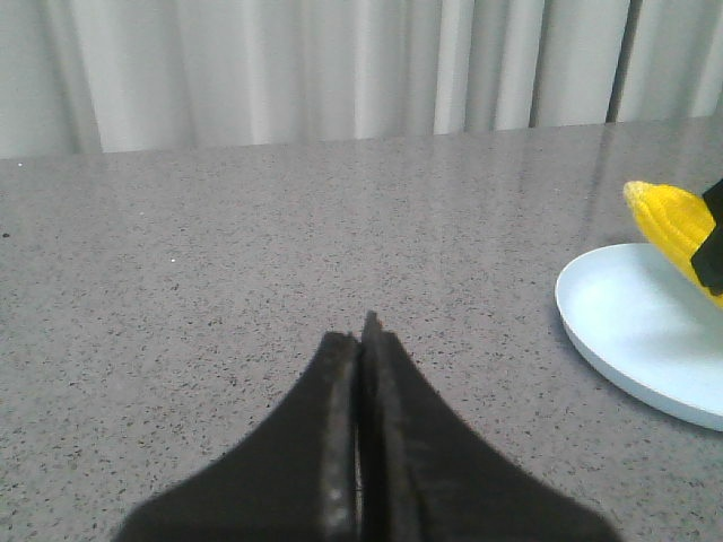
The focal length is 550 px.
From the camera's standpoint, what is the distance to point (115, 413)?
31.1 cm

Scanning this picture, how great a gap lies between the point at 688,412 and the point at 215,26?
1.962 ft

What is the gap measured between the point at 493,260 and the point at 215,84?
0.421m

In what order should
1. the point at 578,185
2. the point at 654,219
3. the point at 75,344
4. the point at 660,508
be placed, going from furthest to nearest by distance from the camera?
the point at 578,185 → the point at 654,219 → the point at 75,344 → the point at 660,508

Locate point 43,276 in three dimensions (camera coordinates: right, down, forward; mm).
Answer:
(-250, 24, 437)

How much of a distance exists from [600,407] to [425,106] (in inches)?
19.92

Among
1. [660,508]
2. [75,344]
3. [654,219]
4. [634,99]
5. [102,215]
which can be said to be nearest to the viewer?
[660,508]

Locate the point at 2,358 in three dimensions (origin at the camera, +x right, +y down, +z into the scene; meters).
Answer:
(-0.227, 0.071, 0.352)

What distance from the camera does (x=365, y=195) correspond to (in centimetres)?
56.8

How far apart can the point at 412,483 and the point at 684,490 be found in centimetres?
26.1

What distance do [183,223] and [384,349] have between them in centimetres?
44.4

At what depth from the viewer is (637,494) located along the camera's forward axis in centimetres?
26.3

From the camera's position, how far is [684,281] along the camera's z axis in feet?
1.370

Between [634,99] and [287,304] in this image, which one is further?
[634,99]

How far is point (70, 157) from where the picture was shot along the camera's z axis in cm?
67.1

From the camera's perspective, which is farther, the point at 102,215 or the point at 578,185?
the point at 578,185

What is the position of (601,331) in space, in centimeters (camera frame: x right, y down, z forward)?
(15.6, 5.6, 36.5)

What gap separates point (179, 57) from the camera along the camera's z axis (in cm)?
66.3

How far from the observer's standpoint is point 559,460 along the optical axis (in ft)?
0.922

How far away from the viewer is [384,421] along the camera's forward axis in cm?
8.5

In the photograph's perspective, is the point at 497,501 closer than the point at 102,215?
Yes

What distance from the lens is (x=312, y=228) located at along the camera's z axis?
504mm

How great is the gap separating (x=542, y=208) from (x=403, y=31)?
0.986ft
